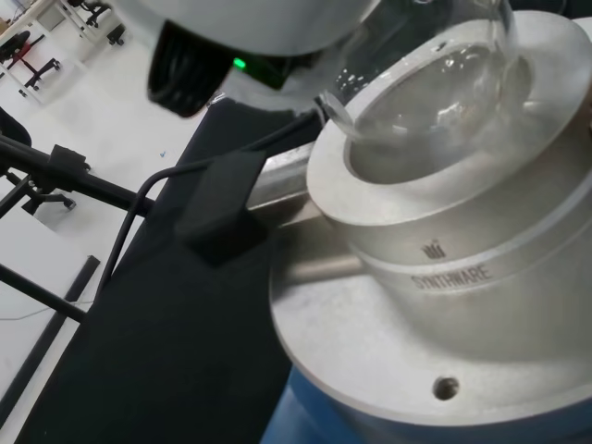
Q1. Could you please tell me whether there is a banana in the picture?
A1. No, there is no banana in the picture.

Q2. Depth of the spot at pixel (334, 236) minus depth of the spot at pixel (536, 400)?
A2. My estimate is 64 mm.

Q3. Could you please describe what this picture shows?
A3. A tilted view shows a clear glass vessel in the round opening of a silver metal device marked SYNTHWARE, beside a black surface, with a white floor and chairs in the background.

Q4. Camera distance of the point at (444, 240)?
A4. Around 128 mm.

Q5. How far does the camera sit from the spot at pixel (229, 361)?
A5. It's 325 mm away.

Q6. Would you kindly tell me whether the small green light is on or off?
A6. The small green light is on.

